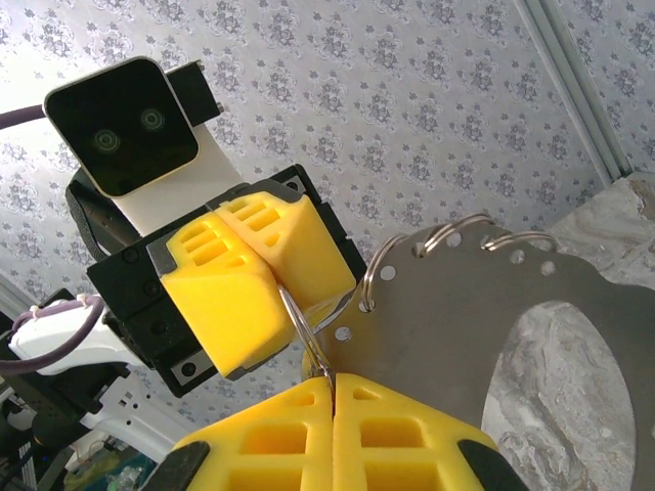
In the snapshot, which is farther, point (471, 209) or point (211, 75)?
point (471, 209)

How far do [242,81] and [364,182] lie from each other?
27.0cm

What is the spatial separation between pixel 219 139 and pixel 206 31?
167 millimetres

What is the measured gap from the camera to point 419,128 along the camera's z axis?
2.321 feet

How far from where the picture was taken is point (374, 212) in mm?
747

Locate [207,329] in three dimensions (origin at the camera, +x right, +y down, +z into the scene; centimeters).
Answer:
(-3.3, 2.3, 10.9)

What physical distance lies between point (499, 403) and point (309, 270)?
1.677ft

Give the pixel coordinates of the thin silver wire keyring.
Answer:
(305, 336)

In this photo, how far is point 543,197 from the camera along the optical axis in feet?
2.54

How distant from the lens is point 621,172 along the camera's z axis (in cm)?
74.3

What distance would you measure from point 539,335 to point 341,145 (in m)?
0.43

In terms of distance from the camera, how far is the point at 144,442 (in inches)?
17.88

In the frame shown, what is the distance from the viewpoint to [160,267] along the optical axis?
0.390 feet

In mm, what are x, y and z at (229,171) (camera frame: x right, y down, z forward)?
(-44, -33, 178)

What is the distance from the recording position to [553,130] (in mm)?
731

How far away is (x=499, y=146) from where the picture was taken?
73.2 centimetres

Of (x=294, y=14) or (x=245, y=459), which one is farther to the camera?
(x=294, y=14)

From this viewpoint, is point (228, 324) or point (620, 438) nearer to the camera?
point (228, 324)
